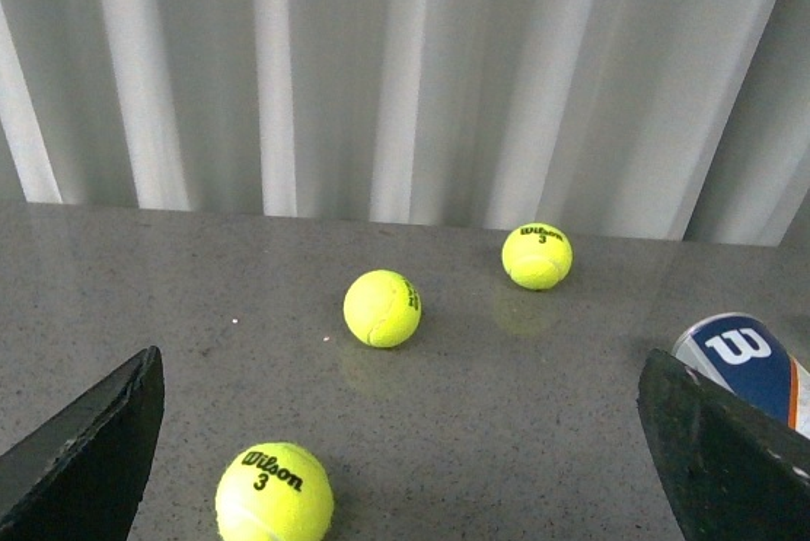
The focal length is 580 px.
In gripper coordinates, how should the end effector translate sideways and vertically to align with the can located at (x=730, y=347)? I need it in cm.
24 right; 17 down
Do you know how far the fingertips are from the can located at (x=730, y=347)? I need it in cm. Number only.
36
